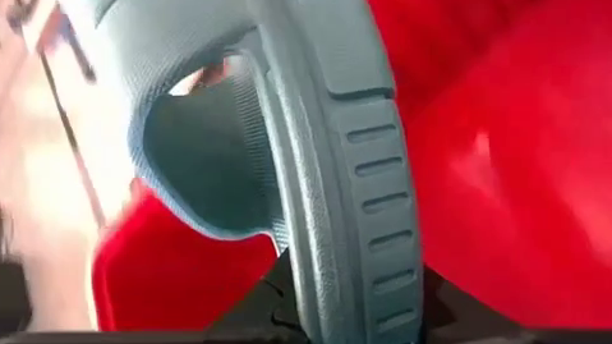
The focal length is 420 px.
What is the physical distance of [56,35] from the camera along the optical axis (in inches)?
55.07

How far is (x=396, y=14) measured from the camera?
0.319 metres

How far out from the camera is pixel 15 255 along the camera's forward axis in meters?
3.303

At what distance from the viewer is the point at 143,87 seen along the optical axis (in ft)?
0.224

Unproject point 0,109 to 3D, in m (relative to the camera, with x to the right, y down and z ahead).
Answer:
(-3.147, -0.645, 4.242)

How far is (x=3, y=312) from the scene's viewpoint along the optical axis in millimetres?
2795

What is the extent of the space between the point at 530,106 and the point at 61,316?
306.5cm

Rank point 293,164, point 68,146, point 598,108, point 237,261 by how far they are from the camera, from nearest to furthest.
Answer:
point 293,164 → point 598,108 → point 237,261 → point 68,146

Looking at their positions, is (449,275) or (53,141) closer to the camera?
(449,275)

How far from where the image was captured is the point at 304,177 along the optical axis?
61 millimetres

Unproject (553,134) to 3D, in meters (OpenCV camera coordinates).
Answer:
(0.215, -0.032, 0.356)

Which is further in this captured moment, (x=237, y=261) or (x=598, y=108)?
(x=237, y=261)

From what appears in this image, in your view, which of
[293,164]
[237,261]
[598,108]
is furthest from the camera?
[237,261]

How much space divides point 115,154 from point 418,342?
2.797 metres

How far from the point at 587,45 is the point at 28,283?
12.067 ft

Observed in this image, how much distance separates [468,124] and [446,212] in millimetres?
89

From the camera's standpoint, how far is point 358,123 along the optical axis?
64 mm

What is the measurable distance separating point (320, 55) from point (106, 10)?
38 millimetres

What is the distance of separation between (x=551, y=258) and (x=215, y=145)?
12.57 inches

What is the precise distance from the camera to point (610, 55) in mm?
339

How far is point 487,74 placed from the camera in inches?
15.72

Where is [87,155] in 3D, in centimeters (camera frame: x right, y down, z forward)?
(-149.6, -11.3, 282.8)

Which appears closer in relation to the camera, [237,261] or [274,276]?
[274,276]
